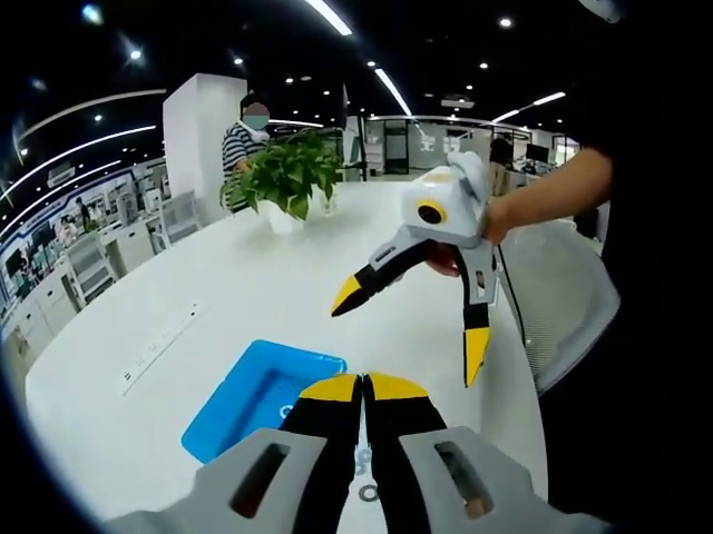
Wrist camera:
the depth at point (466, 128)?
Seen from the camera, point (466, 128) lies at a depth of 4.765 m.
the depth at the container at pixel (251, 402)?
Seen from the camera, the container at pixel (251, 402) lies at a depth of 0.226 m.
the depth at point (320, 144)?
Seen from the camera, point (320, 144) lies at a depth of 0.684 m.
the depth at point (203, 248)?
Seen from the camera, point (203, 248) lies at a depth of 0.714 m.
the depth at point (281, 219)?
Seen from the camera, point (281, 219) lies at a depth of 0.728 m.
